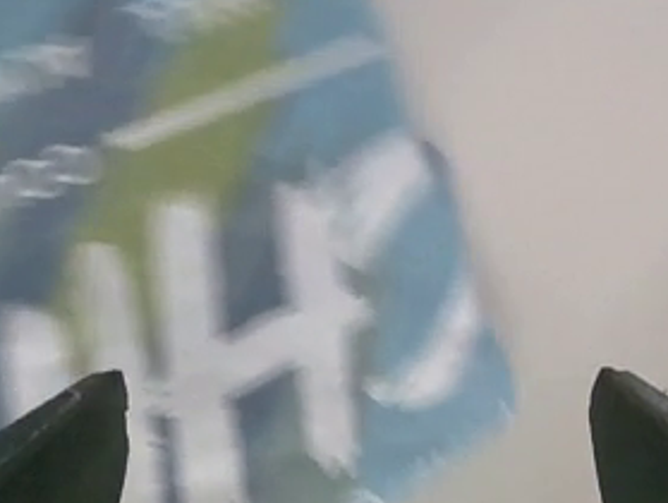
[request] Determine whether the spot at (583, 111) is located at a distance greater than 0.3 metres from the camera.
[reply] Yes.
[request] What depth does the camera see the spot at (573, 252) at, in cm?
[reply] 39.8 centimetres.
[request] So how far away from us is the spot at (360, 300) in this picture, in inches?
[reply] Looks like 13.4 inches.
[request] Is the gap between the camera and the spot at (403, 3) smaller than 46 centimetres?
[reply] Yes.
